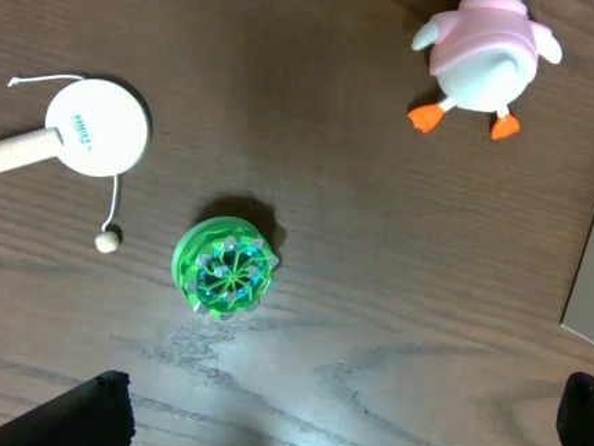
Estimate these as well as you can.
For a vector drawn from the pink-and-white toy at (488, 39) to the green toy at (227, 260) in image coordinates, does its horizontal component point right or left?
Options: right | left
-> left
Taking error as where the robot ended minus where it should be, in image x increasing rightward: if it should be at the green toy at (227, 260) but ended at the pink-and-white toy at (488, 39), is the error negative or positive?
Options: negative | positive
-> positive
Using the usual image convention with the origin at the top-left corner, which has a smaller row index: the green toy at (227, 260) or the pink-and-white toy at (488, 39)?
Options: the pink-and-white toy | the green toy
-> the pink-and-white toy
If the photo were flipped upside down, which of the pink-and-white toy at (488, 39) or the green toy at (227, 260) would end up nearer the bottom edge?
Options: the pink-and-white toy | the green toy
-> the pink-and-white toy
